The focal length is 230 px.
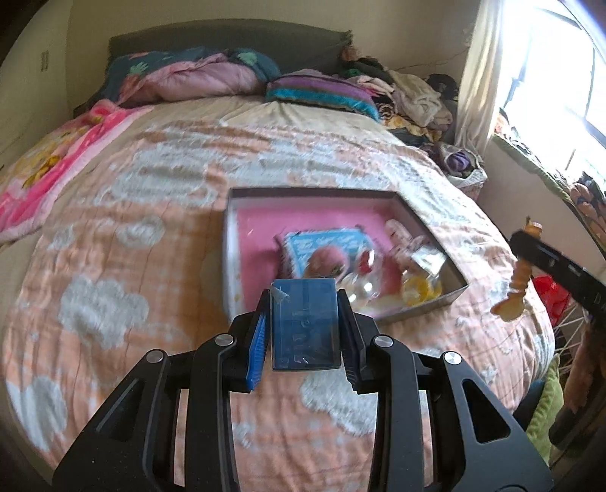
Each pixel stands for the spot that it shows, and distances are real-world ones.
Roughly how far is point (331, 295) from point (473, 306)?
324mm

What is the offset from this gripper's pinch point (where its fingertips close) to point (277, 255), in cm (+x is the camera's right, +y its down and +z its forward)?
(-3.2, -1.6, 16.5)

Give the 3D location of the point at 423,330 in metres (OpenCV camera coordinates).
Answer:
(0.151, 0.112, 0.248)

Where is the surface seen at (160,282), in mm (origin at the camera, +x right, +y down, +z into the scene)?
(-165, 48, 232)

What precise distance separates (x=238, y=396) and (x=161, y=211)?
0.939 feet

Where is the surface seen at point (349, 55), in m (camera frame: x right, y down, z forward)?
(0.389, -1.551, 1.469)

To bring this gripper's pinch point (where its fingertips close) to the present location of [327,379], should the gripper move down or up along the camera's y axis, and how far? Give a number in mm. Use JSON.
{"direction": "down", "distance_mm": 97}

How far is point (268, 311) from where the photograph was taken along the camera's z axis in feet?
0.323

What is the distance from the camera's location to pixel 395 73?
4.923ft

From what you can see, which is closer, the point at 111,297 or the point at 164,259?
the point at 111,297

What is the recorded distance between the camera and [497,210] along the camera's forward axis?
1.323m

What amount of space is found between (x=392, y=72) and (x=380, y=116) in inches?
25.11

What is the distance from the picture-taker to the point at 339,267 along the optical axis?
22.5 cm

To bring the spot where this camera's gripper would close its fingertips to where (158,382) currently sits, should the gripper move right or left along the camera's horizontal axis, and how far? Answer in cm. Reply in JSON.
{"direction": "left", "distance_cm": 4.4}

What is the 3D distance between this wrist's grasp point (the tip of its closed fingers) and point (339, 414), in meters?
0.136

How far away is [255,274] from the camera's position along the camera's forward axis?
0.882 feet

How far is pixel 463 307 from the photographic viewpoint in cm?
27.8

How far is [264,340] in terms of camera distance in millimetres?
90

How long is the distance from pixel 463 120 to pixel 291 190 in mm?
1846

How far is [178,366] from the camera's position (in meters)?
0.065

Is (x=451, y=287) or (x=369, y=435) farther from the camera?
(x=451, y=287)

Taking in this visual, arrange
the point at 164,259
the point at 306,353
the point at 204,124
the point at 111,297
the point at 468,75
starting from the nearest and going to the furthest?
1. the point at 306,353
2. the point at 111,297
3. the point at 164,259
4. the point at 204,124
5. the point at 468,75

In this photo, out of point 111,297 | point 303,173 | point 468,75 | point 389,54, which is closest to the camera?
point 111,297

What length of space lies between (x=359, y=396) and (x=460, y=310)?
202mm

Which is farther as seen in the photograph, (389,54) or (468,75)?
(389,54)

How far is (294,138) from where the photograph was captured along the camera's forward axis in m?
0.616

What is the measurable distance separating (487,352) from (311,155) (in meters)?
0.551
